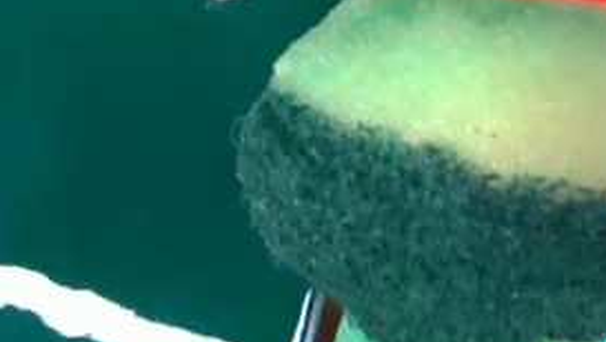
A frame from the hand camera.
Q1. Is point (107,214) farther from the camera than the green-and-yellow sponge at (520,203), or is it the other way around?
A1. point (107,214)

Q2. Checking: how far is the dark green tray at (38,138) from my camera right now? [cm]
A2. about 27.3cm

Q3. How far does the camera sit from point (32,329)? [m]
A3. about 0.295m

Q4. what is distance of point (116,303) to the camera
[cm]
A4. about 28.5cm

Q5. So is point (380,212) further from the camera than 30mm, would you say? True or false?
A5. true

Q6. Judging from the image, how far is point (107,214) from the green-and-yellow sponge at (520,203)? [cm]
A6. about 23.8cm

